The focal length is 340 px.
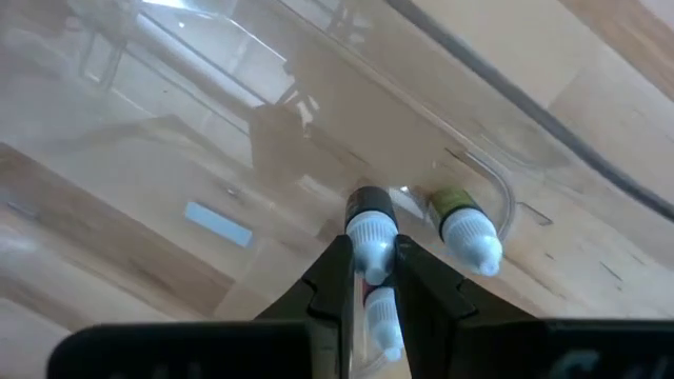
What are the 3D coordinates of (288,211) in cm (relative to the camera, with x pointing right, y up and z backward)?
(-2.5, -1.0, -15.9)

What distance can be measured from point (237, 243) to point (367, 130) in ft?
0.272

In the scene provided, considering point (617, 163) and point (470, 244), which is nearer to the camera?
point (470, 244)

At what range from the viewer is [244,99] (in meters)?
0.142

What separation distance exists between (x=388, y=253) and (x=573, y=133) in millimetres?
100

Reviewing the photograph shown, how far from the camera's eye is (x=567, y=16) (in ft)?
0.414

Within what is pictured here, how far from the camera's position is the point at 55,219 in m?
0.166

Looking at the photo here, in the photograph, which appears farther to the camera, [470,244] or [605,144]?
[605,144]

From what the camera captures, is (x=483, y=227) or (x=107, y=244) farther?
(x=107, y=244)

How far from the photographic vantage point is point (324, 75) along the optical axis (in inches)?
5.40

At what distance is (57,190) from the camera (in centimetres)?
16.0

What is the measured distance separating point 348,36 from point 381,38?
13 millimetres

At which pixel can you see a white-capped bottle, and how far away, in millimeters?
(387,317), 129 millimeters

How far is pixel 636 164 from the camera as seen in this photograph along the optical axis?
0.144m

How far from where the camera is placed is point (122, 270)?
17.4 centimetres

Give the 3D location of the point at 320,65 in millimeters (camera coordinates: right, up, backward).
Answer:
(-9, 50, -136)

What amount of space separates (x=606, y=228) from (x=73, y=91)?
244 millimetres

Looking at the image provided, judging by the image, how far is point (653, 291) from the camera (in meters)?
0.164
